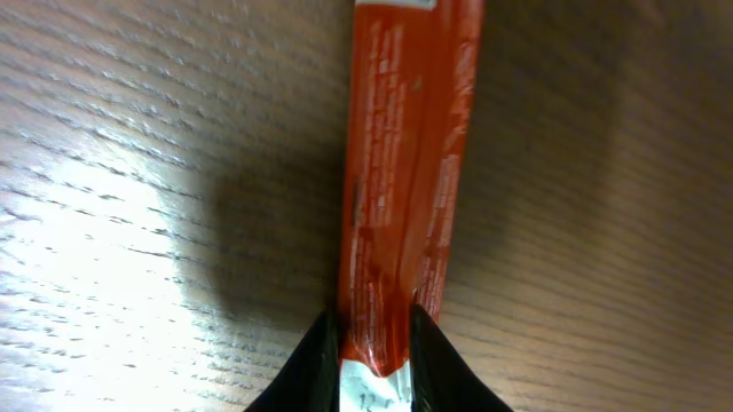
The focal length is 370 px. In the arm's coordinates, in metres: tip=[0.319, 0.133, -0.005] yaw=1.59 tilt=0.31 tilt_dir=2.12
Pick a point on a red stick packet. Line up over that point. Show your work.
Red stick packet: at (416, 34)
Spot straight below the gripper: (362, 340)
Offset right in the picture ≈ 0.009 m
Offset up in the picture ≈ 0.072 m
Picture right, in the arm's axes = (cos(yaw), sin(yaw)) = (cos(1.59), sin(1.59)) = (-0.019, 1.000)
Picture up, in the arm's axes = (-sin(yaw), cos(yaw)) = (-1.000, -0.019)
Move = offset right × picture right + offset up × picture up = 0.009 × (-0.019, 1.000) + 0.072 × (-1.000, -0.019) = (-0.072, 0.008) m
New position = tip + move = (0.319, 0.133) + (-0.072, 0.008) = (0.247, 0.141) m
Distance to move = √((-0.072)² + 0.008²) = 0.072 m
Lined up already (within 0.02 m)? 0.072 ≥ 0.02, so no
